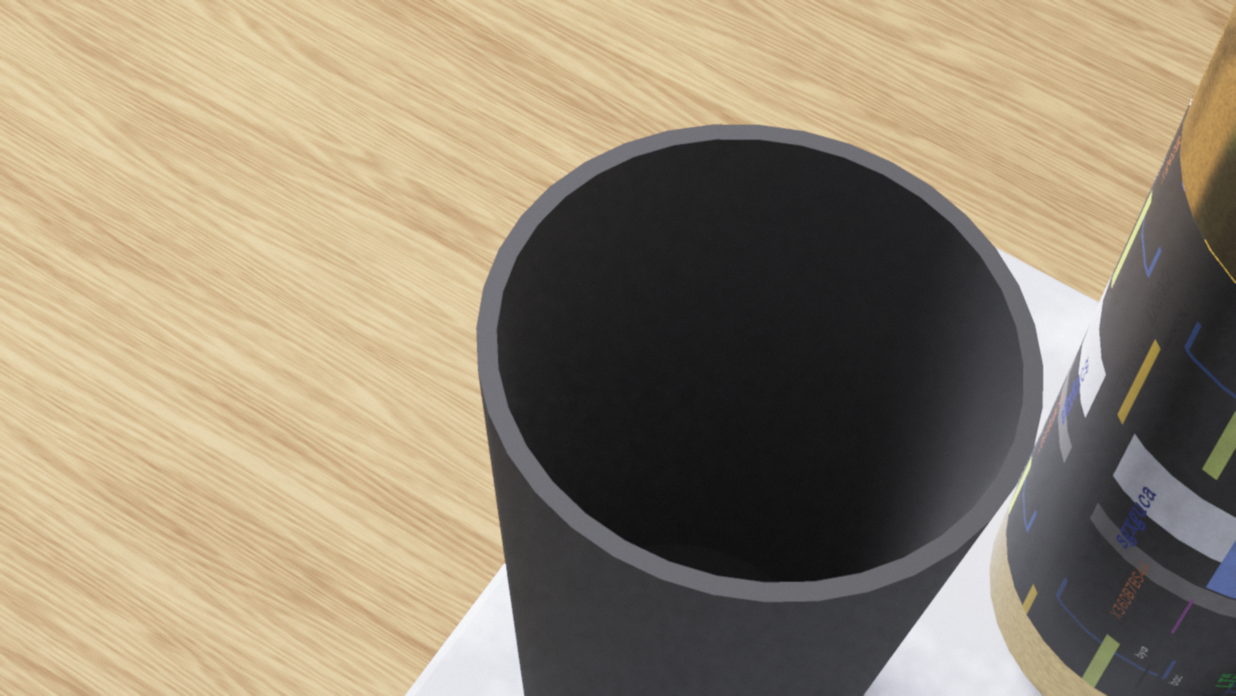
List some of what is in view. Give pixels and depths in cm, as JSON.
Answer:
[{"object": "cup", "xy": [744, 413], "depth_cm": 41.4}]

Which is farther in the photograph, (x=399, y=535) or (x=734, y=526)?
(x=399, y=535)

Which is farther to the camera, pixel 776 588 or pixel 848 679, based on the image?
pixel 848 679

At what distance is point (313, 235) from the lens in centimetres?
140.7

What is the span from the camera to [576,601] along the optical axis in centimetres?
34.5

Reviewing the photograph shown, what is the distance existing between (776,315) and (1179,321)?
7.2 cm

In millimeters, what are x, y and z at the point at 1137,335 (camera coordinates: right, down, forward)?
(81, -2, 364)

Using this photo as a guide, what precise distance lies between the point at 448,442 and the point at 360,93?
0.262 meters

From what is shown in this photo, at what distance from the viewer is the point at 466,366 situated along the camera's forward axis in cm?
136.4

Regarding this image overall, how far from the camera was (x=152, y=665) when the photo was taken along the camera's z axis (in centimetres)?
124.3

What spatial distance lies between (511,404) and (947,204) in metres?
0.074

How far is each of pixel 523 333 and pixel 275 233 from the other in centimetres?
106.2

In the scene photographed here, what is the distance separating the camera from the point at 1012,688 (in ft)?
1.443

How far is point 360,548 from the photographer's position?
4.238 feet

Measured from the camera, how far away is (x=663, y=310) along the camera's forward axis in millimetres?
392

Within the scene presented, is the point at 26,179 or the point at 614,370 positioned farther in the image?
the point at 26,179

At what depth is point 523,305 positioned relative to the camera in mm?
358

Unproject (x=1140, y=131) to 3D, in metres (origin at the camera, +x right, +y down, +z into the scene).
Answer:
(0.337, -0.140, 1.508)
